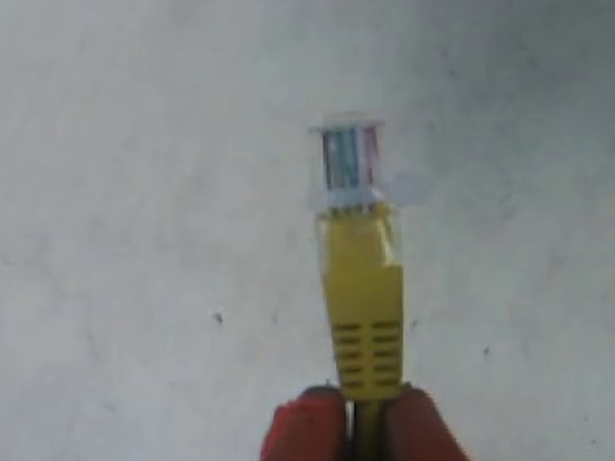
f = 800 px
> Where along the depth axis is the spot at (195, 406), counting from the camera? Roughly is fine. Tell me briefly.
That's 0.19 m.
> Can you tell how far the spot at (476, 204) is from the camera? Roughly is fine. Tell me briefly.
The camera is 0.19 m from the spot at (476, 204).
> Length of the straight line joining the spot at (476, 204) and the spot at (58, 271)? Roughly is fine. Tell me briefly.
I'd say 0.10 m.
> Along the viewing direction, how far away is the spot at (200, 241)? Roughly is fine. Tell me briefly.
I'd estimate 0.19 m.
